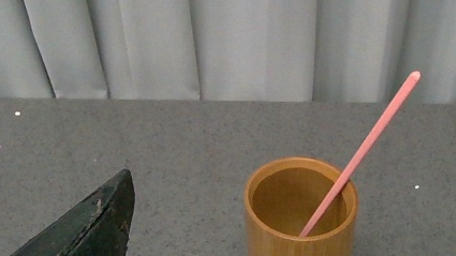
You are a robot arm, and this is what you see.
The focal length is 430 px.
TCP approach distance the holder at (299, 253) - 4.5 inches
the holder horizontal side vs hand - right
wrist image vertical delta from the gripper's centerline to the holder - 6.7 inches down
